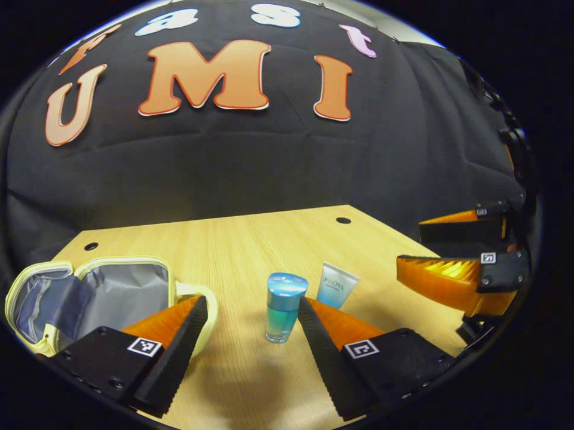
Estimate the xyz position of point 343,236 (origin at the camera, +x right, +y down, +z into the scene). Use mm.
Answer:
(174, 74, 563)

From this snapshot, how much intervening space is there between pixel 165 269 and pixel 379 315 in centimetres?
41.6

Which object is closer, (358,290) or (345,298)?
(345,298)

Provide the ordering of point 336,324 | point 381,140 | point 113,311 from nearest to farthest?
1. point 336,324
2. point 113,311
3. point 381,140

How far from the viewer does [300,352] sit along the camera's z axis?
0.698 feet

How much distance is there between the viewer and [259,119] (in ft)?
1.666

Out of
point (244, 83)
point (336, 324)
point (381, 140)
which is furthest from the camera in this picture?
point (381, 140)

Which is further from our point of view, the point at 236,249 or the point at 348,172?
the point at 348,172

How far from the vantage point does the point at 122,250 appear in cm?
39.8

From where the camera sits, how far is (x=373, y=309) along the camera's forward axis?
29.8 centimetres

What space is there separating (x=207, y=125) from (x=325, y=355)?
59.1 centimetres

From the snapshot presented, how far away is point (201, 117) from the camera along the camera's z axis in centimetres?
43.7

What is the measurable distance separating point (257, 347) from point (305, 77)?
794 mm

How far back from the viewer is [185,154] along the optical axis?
477 millimetres

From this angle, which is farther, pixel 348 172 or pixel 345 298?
pixel 348 172

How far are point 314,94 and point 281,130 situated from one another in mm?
195

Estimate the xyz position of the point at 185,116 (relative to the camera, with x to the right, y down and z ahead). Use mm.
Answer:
(-272, -322, 414)

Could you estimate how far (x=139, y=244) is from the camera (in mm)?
442

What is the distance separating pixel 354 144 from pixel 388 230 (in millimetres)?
364

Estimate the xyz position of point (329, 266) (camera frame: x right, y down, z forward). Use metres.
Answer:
(0.054, 0.072, 0.227)

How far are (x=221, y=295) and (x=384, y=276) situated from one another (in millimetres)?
361

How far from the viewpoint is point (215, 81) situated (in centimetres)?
38.3

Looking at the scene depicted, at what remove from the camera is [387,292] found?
339mm
